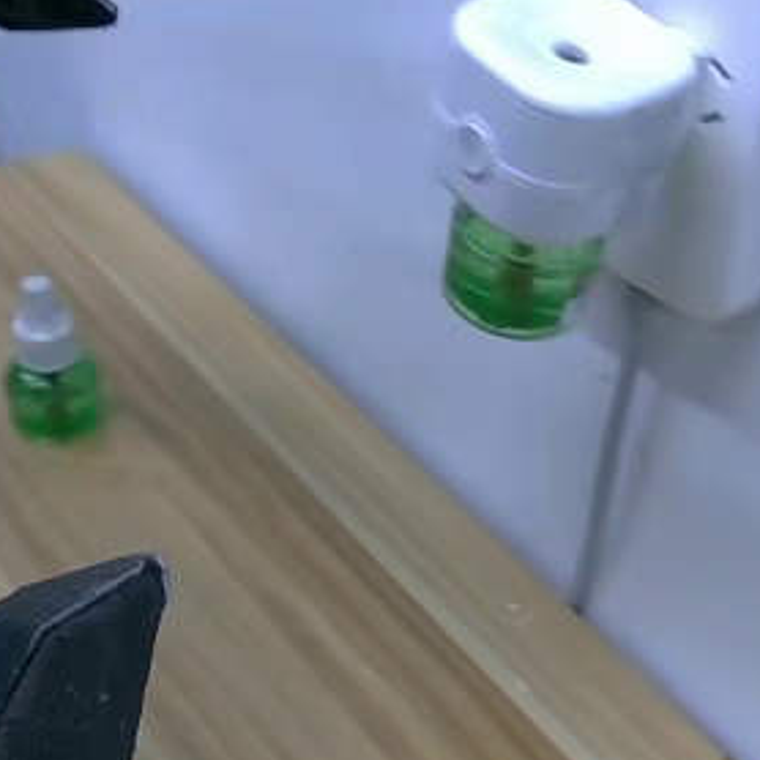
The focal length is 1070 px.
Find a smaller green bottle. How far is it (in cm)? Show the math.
Position in the image: (53, 375)
Opposite edges: (15, 359), (91, 359)
Size in pixels = 91 - 15 = 76 px
Physical size ~ 3.3 cm
Depth = focal length * physical size / size in pixels = 1070 * 3.3 / 76 = 46.5 cm
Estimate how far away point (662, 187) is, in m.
0.29
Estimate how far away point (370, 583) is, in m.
0.45
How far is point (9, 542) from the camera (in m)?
0.45
